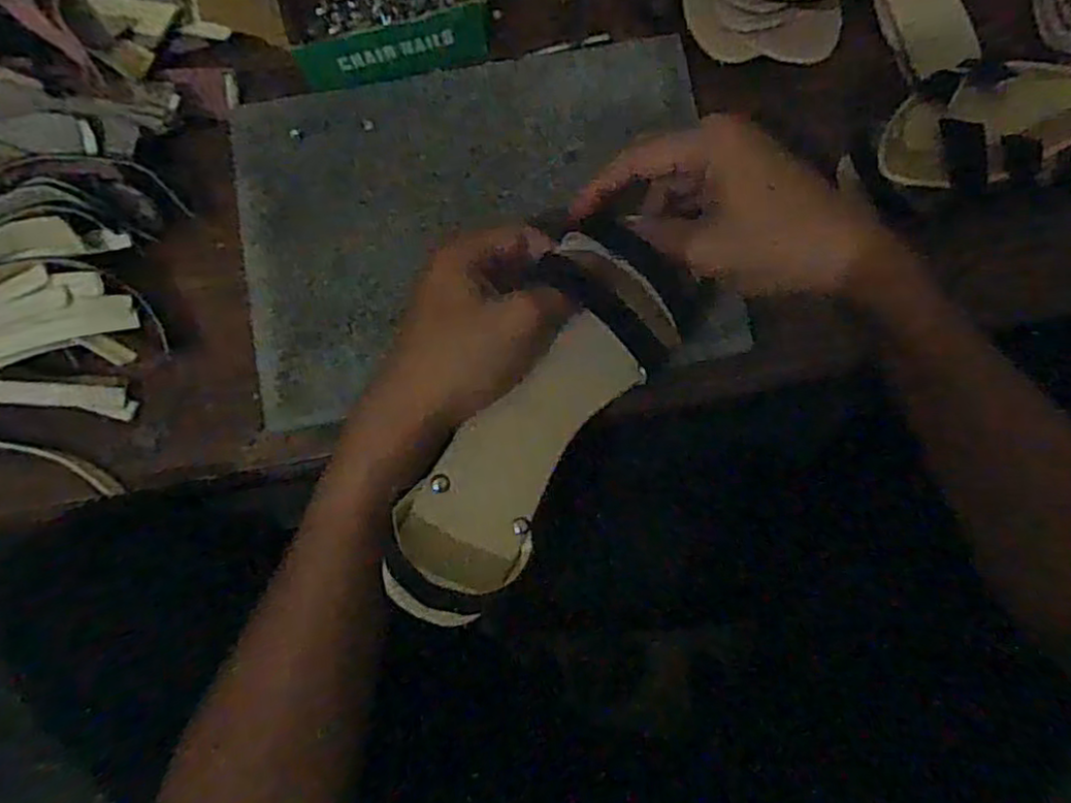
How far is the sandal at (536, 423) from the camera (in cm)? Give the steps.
Edge pixels: (651, 246), (397, 605)
Actual size ~ 22.0 cm
Size in pixels = sqrt((651 - 397)**2 + (605 - 246)**2) = 440 px
Focal length ~ 690 px
Depth = focal length * actual size / size in pixels = 690 * 22.0 / 440 = 34.5 cm
